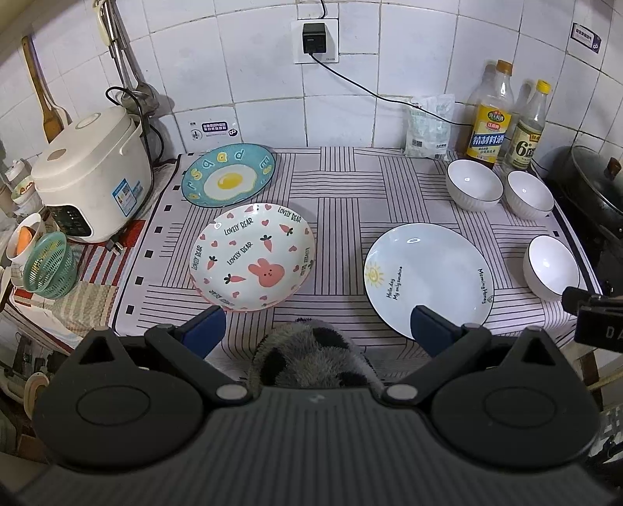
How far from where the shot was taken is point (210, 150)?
66.1 cm

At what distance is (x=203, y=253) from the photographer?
45.6 centimetres

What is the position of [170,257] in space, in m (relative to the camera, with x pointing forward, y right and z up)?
(0.482, -0.255, -0.022)

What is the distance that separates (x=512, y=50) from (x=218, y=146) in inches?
28.01

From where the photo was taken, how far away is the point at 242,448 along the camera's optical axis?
4.4 cm

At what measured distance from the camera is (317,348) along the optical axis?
10.53 inches

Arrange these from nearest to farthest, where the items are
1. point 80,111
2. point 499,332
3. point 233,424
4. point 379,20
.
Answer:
point 233,424 < point 499,332 < point 379,20 < point 80,111

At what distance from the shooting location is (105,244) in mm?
499

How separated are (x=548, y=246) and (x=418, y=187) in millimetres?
285

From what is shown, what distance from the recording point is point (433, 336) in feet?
0.36

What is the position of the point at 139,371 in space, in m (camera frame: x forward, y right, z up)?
(0.062, -0.045, -0.033)

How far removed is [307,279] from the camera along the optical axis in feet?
1.44

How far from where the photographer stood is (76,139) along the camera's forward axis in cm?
41.0

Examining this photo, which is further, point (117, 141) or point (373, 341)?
point (117, 141)

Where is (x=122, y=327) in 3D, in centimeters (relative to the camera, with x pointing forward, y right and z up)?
(40.2, -31.9, -13.8)

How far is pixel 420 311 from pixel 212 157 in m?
0.61

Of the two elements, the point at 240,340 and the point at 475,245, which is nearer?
the point at 240,340

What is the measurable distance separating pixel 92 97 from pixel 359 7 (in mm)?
641

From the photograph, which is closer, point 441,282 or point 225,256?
point 441,282

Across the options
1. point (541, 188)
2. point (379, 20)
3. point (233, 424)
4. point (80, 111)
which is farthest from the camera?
point (80, 111)

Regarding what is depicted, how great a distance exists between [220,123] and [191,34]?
0.742ft

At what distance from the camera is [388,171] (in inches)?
22.97

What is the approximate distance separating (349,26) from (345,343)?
0.52m
